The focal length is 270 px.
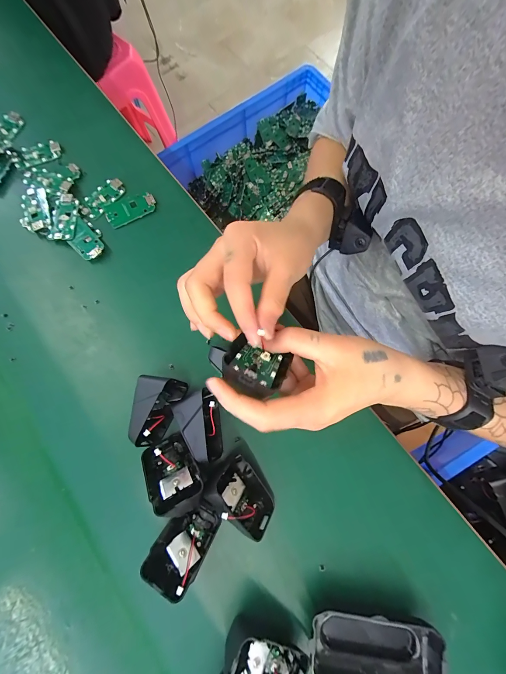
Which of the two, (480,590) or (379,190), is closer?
(379,190)

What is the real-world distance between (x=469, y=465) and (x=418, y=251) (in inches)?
16.11

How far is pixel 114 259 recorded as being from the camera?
340 mm

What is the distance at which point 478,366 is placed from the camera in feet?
0.78

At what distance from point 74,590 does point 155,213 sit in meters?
0.42

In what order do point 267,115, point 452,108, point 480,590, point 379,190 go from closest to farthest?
point 452,108
point 379,190
point 480,590
point 267,115

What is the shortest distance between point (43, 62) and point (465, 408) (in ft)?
2.33

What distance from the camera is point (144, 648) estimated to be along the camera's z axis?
25.7 cm

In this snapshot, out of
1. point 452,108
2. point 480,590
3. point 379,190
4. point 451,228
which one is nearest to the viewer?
point 452,108

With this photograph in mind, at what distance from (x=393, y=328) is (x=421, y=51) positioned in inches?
9.67

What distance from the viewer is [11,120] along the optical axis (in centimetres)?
39.1

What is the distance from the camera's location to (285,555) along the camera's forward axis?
0.898 feet

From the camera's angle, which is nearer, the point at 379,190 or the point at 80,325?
the point at 379,190

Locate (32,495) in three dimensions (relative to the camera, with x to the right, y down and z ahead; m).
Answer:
(-0.231, 0.166, 0.285)

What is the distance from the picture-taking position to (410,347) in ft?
1.08

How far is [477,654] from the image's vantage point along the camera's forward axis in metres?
0.25

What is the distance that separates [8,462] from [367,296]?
0.46 metres

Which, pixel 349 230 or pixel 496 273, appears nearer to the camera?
pixel 496 273

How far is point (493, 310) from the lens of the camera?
0.641 ft

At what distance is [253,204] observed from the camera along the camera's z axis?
2.392ft

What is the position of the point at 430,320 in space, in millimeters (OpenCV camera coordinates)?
(170, -16, 260)

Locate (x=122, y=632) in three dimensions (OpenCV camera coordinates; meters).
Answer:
(-0.124, 0.282, 0.259)

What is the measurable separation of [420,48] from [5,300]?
44.9 centimetres
